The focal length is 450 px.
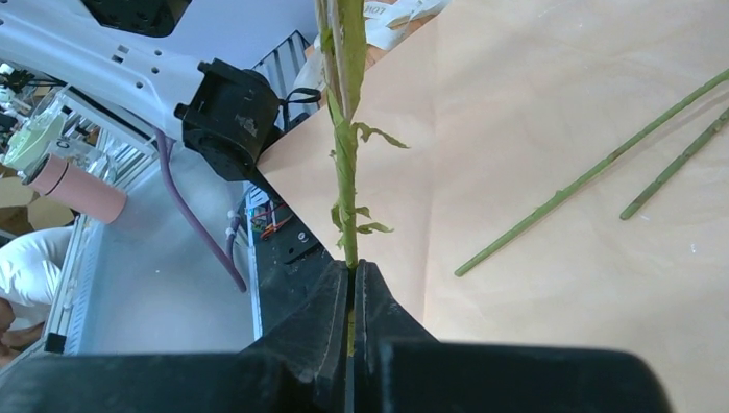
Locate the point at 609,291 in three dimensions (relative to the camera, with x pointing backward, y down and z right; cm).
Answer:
(-26.6, 5.0, 14.5)

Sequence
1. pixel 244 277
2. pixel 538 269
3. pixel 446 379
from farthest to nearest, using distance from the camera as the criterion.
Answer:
pixel 244 277, pixel 538 269, pixel 446 379

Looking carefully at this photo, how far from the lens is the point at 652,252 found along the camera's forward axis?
0.862ft

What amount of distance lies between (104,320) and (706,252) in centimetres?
66.9

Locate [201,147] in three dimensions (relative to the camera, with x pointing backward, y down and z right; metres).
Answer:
(-0.388, -0.051, -0.142)

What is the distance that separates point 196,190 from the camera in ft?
2.068

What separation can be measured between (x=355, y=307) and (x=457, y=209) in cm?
27.0

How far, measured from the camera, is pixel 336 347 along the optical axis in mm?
78

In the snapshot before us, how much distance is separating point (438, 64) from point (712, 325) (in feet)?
1.053

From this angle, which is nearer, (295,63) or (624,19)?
(624,19)

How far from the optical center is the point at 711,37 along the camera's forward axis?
1.005ft

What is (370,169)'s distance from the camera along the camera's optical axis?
16.27 inches

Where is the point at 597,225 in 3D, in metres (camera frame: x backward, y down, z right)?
(-0.290, 0.012, 0.149)

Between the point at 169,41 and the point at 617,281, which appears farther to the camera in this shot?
the point at 169,41

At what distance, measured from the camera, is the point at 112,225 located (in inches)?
29.20

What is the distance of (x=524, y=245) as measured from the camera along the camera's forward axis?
0.313 metres

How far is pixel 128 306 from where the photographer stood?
1.915ft

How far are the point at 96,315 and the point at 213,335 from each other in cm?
28.5

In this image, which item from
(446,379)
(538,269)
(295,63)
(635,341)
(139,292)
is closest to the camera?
(446,379)

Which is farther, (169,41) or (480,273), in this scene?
(169,41)

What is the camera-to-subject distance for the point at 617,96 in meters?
0.326

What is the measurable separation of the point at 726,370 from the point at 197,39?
0.691m

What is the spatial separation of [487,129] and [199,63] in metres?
0.257
